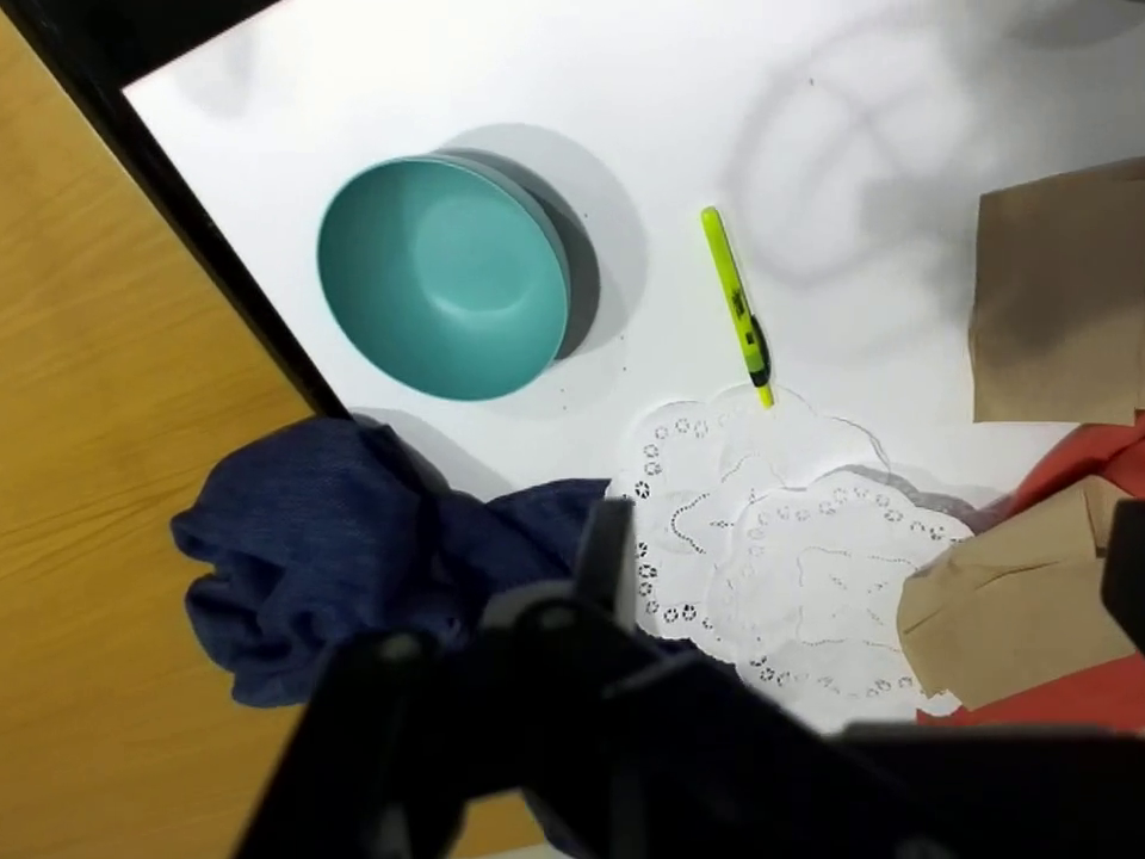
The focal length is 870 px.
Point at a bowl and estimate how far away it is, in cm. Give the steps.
Location: (447, 279)
Edges: (433, 154), (454, 400)
Span in the image = √((454 - 433)² + (400 - 154)²) = 247 px
Actual span ≈ 16.7 cm
Depth = focal length × actual span / span in the image = 870 × 16.7 / 247 = 58.8 cm
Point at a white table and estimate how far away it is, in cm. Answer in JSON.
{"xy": [674, 85], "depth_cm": 55.9}
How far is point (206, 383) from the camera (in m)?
0.683
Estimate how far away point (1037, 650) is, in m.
0.700
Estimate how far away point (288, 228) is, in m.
0.634
